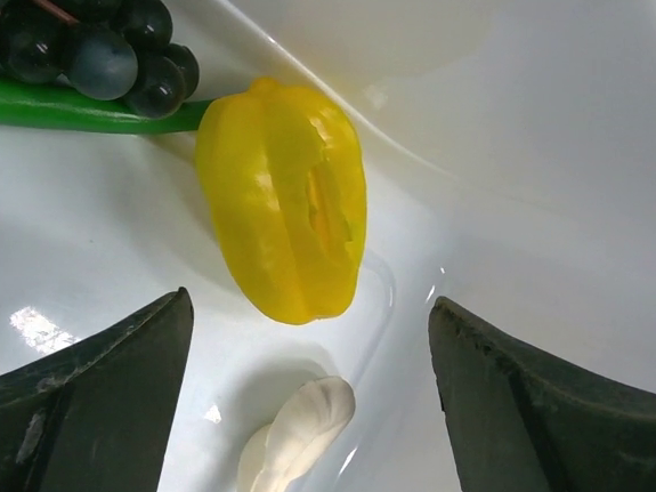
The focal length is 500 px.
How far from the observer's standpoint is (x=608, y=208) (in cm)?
15.7

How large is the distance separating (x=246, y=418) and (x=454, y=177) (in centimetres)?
14.2

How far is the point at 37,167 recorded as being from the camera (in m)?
0.153

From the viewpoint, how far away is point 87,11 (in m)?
0.128

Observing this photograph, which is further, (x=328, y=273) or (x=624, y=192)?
(x=328, y=273)

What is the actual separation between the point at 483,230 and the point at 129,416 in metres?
0.178

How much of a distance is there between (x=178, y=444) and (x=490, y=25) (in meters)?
0.197

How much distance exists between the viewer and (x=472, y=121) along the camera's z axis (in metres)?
0.149

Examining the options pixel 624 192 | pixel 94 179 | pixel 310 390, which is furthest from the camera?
pixel 310 390

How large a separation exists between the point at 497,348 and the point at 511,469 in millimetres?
23

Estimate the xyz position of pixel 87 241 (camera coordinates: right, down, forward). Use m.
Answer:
(-0.084, -0.002, 0.168)

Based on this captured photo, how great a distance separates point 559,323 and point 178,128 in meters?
0.186

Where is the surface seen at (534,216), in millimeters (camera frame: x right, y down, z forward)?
(79, -11, 190)

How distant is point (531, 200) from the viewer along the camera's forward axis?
18.0 centimetres

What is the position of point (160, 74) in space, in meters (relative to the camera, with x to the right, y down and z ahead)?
(-0.048, -0.049, 0.139)

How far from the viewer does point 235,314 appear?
0.210 m

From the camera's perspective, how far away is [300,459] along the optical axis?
0.220m

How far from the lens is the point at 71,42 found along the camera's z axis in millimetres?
121

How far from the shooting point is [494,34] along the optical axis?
108 mm

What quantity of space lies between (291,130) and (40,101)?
72 mm

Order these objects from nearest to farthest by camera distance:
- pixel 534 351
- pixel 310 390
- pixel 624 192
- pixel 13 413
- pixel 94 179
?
pixel 13 413
pixel 534 351
pixel 624 192
pixel 94 179
pixel 310 390

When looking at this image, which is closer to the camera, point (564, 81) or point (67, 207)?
point (564, 81)

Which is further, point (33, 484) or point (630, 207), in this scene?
point (630, 207)
